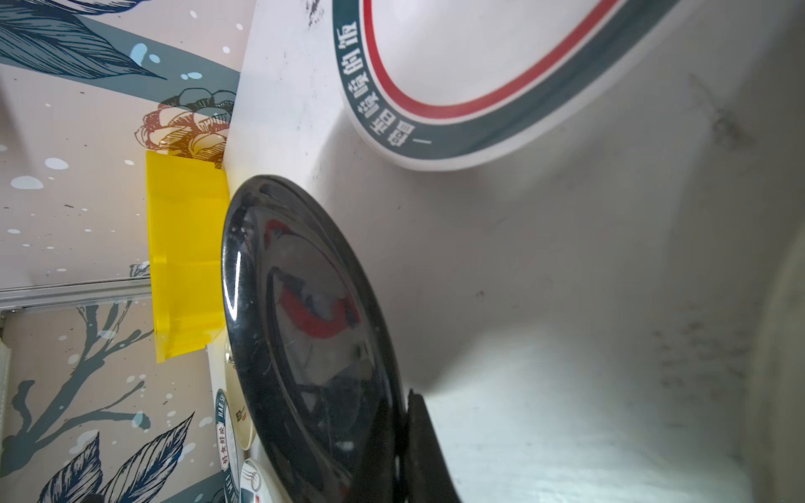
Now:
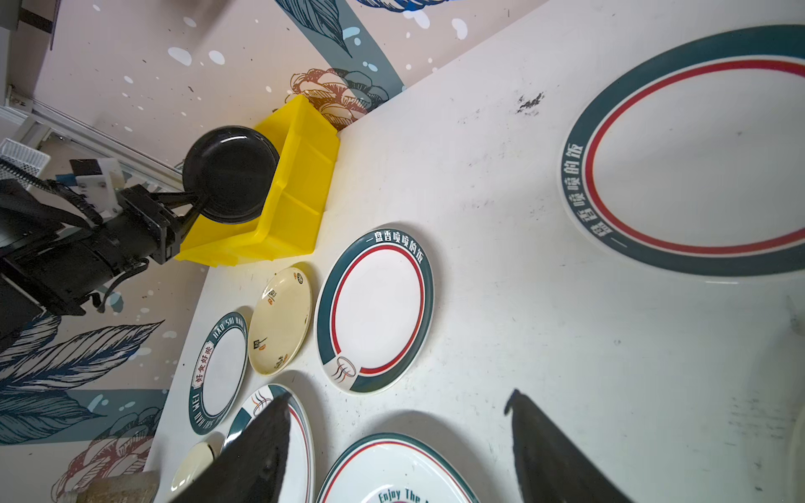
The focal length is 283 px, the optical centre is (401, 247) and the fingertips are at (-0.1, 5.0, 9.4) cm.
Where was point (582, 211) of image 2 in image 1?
[377, 119]
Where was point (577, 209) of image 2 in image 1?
[370, 121]
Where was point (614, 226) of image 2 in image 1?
[418, 117]
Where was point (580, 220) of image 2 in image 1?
[374, 136]
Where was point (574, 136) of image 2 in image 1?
[340, 14]
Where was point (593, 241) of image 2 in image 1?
[392, 157]
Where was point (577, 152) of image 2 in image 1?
[351, 35]
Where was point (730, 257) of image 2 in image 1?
[558, 68]
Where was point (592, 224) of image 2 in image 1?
[390, 133]
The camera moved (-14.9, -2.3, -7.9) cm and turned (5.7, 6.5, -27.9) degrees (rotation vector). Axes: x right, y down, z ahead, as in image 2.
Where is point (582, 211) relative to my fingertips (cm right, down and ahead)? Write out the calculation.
Match in image 1: (377, 119)
Lens distortion: small
Without the rotation = (377, 119) rotated by (-5.7, -6.5, 27.9) degrees = (401, 146)
Disparity in x = 401 - 582 = -181 px
Pixels from centre = 401 - 401 = 0 px
Depth = (focal length * move right - pixels from centre * move ahead) / disparity = (283 * (-14.9) - 0 * (-7.9)) / (-181) = (-4216.7 - 0) / (-181) = -4216.7 / (-181) = 23.3 cm
Right of the camera ~ 15.0 cm
Down from the camera ~ -2.8 cm
From the fingertips = (right, down, depth) - fingertips = (15.0, -2.8, 23.3) - (-0.1, 5.0, 9.4) = (15.1, -7.8, 13.9) cm
Would the fingertips close on that exact spot? no
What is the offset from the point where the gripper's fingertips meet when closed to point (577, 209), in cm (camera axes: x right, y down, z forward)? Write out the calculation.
Match in image 1: (370, 121)
Lens distortion: small
Without the rotation = (370, 121) rotated by (-5.7, -6.5, 27.9) degrees = (395, 144)
Disparity in x = 395 - 577 = -182 px
Pixels from centre = 395 - 401 = -6 px
Depth = (focal length * move right - pixels from centre * move ahead) / disparity = (283 * (-14.9) - (-6) * (-7.9)) / (-182) = (-4216.7 - 47.4) / (-182) = -4264.1 / (-182) = 23.4 cm
Right of the camera ~ 14.5 cm
Down from the camera ~ -2.9 cm
From the fingertips = (right, down, depth) - fingertips = (14.5, -2.9, 23.4) - (-0.1, 5.0, 9.4) = (14.6, -7.9, 14.0) cm
Would the fingertips close on that exact spot? no
